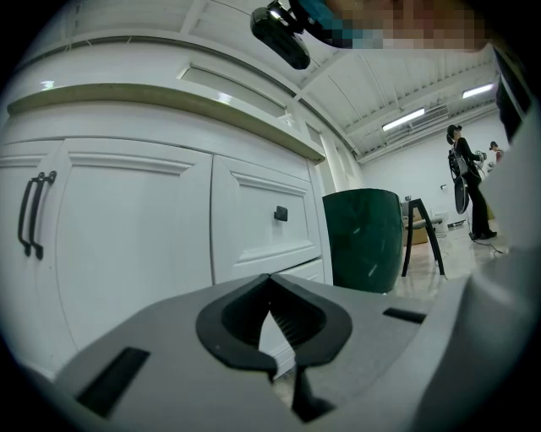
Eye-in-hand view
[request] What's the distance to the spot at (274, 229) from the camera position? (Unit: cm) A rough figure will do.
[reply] around 26 cm
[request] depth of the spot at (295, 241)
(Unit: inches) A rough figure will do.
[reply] around 12 in
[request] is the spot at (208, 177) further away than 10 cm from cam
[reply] yep
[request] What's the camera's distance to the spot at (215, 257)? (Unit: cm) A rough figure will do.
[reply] around 18 cm
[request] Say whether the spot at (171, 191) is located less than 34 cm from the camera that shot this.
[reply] yep
